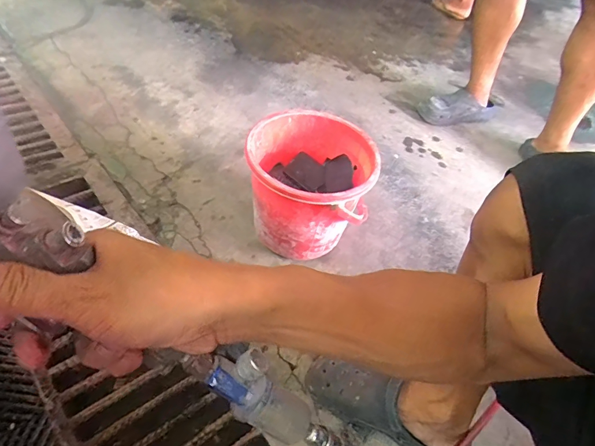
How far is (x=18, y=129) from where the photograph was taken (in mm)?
1034

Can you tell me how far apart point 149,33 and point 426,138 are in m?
1.123

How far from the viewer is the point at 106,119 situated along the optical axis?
1.094 meters

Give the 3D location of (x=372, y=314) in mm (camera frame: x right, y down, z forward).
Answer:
(52, 64, 265)

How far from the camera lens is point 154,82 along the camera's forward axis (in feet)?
4.003

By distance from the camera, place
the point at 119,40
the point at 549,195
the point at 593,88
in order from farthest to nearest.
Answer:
the point at 119,40 → the point at 593,88 → the point at 549,195

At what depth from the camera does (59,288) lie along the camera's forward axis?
19.5 centimetres

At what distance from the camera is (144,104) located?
1.137 metres

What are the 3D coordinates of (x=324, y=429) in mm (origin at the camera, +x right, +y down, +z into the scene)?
(23, 175, 323)

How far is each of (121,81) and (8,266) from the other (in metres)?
1.198

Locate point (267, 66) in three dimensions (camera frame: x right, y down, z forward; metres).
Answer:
(-0.110, -0.579, 1.405)

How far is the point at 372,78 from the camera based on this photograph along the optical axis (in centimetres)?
148.2

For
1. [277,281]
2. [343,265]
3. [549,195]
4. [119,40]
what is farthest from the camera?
[119,40]

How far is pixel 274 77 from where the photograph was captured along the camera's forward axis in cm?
137.5

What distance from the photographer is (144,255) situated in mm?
213

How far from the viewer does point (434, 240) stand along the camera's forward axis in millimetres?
910

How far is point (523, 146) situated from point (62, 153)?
1346 millimetres

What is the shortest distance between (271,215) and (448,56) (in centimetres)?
139.7

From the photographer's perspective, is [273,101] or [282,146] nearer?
[282,146]

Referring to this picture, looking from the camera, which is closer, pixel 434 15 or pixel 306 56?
pixel 306 56

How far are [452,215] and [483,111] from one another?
1.714 feet

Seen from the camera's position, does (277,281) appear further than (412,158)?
No

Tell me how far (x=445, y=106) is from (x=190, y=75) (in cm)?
84.9
